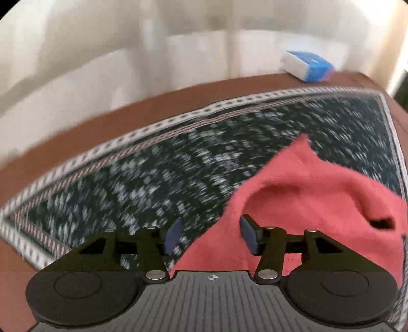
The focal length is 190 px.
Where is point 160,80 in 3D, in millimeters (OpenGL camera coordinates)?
(-101, 181, -335)

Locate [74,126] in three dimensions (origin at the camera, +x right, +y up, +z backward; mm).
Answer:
(-280, 96, -308)

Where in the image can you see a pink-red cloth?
(311, 194)

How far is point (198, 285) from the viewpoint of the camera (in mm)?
55

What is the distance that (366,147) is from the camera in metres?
0.284

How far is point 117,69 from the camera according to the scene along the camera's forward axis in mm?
276

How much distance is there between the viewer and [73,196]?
8.39 inches

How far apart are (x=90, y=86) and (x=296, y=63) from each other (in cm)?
46.0

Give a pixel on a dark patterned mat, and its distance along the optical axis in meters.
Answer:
(153, 174), 0.238 meters

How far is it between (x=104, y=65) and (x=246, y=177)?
0.997ft

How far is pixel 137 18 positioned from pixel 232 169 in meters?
0.292

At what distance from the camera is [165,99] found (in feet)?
1.115

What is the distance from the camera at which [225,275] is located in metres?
0.061

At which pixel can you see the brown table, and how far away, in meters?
[102, 122], 0.303 meters

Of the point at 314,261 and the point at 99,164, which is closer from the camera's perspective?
the point at 314,261

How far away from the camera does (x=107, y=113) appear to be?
322mm

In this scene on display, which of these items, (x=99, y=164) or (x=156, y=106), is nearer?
(x=99, y=164)

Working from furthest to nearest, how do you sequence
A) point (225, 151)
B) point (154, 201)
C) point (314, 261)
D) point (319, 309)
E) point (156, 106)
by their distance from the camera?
point (156, 106)
point (225, 151)
point (154, 201)
point (314, 261)
point (319, 309)

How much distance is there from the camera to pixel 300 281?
0.171 feet

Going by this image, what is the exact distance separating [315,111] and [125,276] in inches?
15.50
